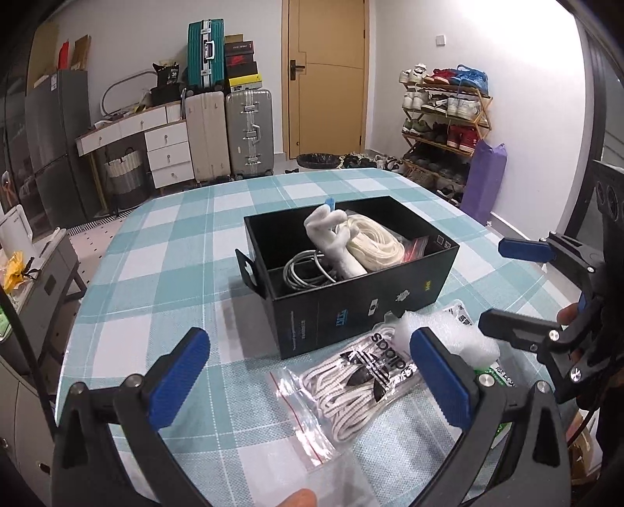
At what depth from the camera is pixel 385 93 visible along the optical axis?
1739 mm

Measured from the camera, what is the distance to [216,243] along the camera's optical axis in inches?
12.45

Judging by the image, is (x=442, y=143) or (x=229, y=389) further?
(x=442, y=143)

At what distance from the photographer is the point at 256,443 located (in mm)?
126

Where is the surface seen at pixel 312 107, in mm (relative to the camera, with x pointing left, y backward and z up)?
(-19, -1837, 1363)

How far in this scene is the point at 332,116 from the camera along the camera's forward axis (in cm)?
193.6

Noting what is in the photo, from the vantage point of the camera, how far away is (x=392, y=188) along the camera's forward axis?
496 millimetres

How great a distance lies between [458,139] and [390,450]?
156.0 centimetres

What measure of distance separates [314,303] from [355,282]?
0.099ft

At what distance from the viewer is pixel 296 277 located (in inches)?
8.74

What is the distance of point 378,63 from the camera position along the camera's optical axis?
1.635 m

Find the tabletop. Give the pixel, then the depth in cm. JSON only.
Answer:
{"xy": [163, 249], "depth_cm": 30.4}

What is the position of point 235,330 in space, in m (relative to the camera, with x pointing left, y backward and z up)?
(0.069, -0.205, -0.065)

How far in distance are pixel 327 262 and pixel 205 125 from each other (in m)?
1.645

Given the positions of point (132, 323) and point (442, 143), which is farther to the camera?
point (442, 143)

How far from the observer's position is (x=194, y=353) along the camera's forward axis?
88 millimetres

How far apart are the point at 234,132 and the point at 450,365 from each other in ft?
5.773

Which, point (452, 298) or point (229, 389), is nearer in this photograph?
point (229, 389)
